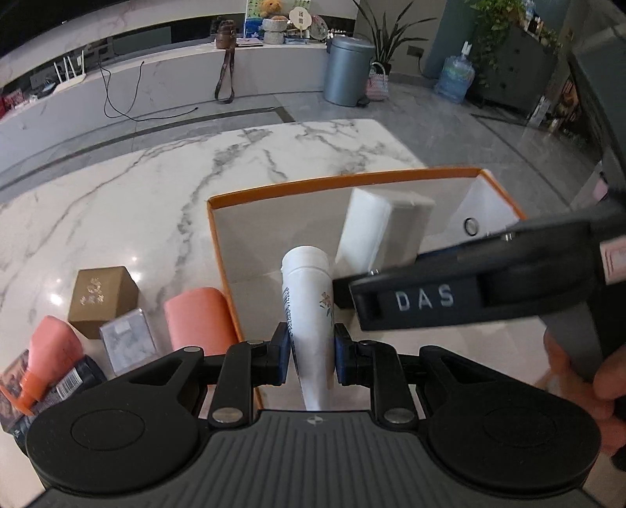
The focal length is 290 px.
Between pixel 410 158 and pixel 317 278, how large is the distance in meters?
0.43

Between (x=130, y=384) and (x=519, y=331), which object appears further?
(x=519, y=331)

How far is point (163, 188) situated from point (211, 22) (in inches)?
61.65

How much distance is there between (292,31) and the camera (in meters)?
1.30

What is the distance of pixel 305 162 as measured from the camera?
425 mm

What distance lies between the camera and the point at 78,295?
0.20 m

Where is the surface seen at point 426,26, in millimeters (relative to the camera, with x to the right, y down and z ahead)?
(857, -1793, 1578)

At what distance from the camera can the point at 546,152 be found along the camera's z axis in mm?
1893

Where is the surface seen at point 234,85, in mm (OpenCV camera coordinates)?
(-436, -958, 1351)

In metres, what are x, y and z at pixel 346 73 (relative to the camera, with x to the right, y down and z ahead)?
(0.175, -1.012, 1.341)

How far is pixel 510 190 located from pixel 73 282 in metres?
1.73

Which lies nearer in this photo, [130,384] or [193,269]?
[130,384]

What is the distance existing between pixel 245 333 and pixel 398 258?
0.516 feet

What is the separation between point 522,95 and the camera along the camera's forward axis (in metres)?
2.08

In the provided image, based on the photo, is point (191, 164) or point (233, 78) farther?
point (233, 78)

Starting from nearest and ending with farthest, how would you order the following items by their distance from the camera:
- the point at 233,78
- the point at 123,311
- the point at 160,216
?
1. the point at 123,311
2. the point at 160,216
3. the point at 233,78

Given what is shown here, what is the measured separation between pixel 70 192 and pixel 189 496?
1.619 ft

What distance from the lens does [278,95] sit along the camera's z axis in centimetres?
148.2

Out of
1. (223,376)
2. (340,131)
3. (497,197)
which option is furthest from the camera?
(340,131)

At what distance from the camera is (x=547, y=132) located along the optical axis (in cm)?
244.0

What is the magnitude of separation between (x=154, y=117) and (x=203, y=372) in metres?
1.61

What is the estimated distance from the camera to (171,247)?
30.1 cm

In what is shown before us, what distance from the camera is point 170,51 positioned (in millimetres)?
1143
